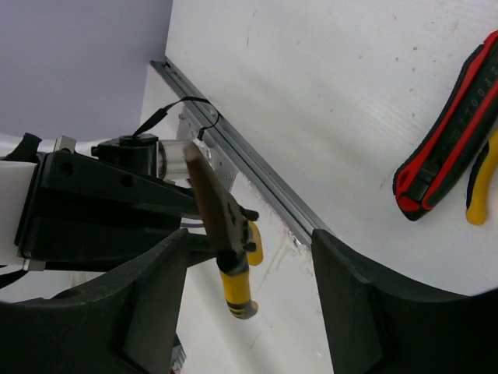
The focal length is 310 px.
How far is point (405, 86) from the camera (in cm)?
25.2
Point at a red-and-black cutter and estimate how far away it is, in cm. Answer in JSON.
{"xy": [447, 156], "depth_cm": 22.2}
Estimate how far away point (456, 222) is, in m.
0.233
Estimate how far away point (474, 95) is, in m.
0.204
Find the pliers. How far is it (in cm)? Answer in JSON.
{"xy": [221, 217], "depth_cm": 12.6}
